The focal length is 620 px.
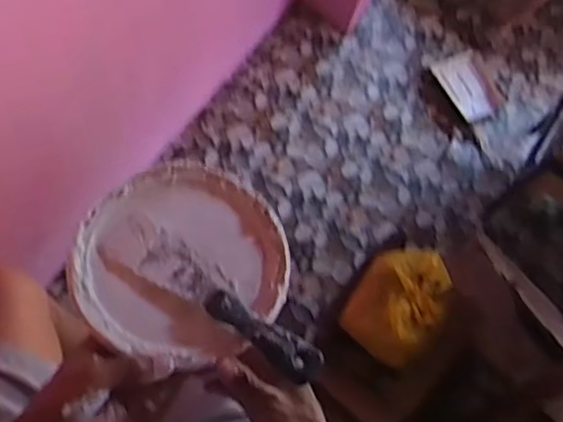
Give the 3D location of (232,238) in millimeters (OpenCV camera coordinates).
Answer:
(-44, 24, 548)

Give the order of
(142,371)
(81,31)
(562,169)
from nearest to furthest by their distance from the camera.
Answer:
1. (142,371)
2. (81,31)
3. (562,169)

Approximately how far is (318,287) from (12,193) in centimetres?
135.8

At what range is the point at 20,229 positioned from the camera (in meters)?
2.229

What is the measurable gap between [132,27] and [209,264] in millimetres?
1866

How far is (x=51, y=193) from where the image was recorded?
2.297 m

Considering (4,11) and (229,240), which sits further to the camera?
(4,11)

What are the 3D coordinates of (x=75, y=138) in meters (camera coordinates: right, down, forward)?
(-0.777, -0.273, 2.292)

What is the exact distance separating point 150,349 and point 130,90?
80.32 inches

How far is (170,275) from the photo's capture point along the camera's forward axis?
1.668 feet

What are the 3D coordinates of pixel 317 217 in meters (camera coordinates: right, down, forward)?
(0.172, 0.031, 2.955)

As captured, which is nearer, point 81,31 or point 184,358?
point 184,358

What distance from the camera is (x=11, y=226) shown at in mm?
2207

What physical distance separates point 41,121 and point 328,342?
1262 millimetres

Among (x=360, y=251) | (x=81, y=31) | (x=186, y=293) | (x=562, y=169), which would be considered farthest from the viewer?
(x=360, y=251)

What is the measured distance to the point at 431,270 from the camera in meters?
1.797

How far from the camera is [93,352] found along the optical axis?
0.473m

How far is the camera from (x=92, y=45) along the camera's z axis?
7.052 ft

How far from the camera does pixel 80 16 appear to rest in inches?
80.77

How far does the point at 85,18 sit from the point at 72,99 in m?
0.305

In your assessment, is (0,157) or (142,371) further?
(0,157)

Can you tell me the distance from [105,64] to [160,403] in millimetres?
1756

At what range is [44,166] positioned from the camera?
2.239m
